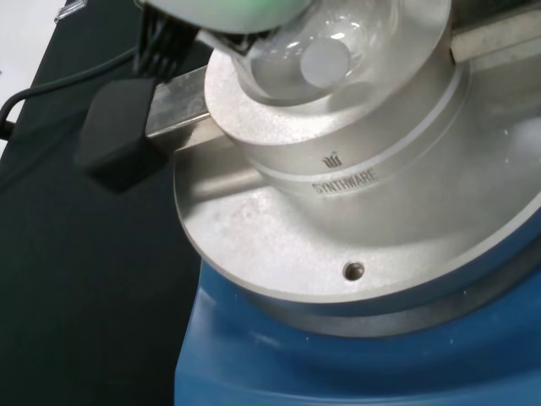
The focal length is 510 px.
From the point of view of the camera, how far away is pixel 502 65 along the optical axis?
0.481 feet

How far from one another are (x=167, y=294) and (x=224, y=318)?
106 mm

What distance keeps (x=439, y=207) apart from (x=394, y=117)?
0.03 metres

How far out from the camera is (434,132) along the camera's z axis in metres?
0.14

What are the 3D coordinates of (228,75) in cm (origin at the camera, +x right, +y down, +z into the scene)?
(-1.4, -4.1, 16.3)

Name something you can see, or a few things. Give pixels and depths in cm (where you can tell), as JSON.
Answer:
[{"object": "metal bowl", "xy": [338, 168], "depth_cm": 14.4}, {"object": "glass bulb", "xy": [312, 52]}]

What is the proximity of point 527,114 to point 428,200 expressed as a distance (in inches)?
1.35

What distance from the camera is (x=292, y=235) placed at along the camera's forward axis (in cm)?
15.5

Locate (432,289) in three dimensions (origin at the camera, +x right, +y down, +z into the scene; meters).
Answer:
(0.041, 0.022, 0.133)

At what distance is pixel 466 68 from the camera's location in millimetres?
147

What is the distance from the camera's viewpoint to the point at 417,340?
0.511ft

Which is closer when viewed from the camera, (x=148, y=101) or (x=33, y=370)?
(x=148, y=101)

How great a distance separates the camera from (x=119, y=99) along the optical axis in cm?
19.3

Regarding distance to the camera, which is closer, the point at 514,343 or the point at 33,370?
the point at 514,343

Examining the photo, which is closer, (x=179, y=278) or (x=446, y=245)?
(x=446, y=245)

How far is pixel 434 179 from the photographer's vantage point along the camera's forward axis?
14.1 cm

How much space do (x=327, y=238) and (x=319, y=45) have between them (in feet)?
0.18

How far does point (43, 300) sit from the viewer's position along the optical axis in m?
0.34
